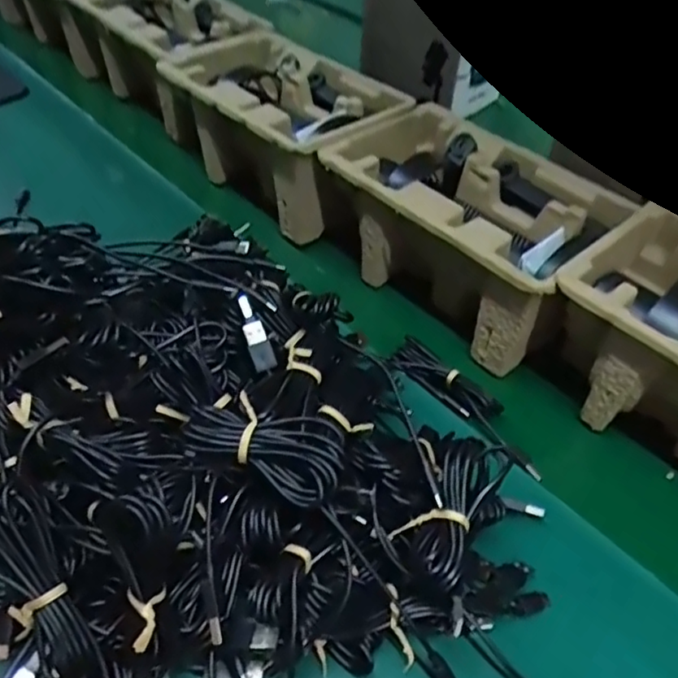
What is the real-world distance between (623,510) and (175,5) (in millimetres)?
701

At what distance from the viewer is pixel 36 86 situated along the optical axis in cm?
75.8

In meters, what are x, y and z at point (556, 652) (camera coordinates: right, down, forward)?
(0.119, 0.172, 0.344)

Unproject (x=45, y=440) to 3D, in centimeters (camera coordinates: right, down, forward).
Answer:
(-15.3, 5.3, 32.4)

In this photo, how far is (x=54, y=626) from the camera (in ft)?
0.963

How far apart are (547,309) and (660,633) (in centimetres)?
22.2

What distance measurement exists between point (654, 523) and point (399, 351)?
0.722 feet

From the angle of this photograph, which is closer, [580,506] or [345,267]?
[580,506]

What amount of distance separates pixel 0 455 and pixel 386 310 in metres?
0.323

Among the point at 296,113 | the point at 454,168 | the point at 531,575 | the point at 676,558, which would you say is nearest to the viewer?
the point at 531,575

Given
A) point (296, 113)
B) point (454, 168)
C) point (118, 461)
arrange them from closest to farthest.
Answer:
point (118, 461)
point (454, 168)
point (296, 113)

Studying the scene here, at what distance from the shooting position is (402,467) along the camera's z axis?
332 millimetres

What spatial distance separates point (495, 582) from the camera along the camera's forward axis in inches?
14.25

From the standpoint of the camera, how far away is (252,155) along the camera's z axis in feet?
1.988

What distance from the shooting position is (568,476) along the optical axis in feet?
1.551

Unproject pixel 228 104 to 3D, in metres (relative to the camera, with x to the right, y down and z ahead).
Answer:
(-0.097, -0.206, 0.551)

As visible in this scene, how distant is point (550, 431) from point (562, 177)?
8.24 inches

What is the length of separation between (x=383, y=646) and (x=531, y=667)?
8.1 cm

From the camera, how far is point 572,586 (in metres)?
0.371

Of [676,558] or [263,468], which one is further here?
[676,558]

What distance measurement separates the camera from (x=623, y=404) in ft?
1.418

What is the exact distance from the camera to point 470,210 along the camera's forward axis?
1.545ft

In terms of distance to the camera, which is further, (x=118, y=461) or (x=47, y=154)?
(x=47, y=154)
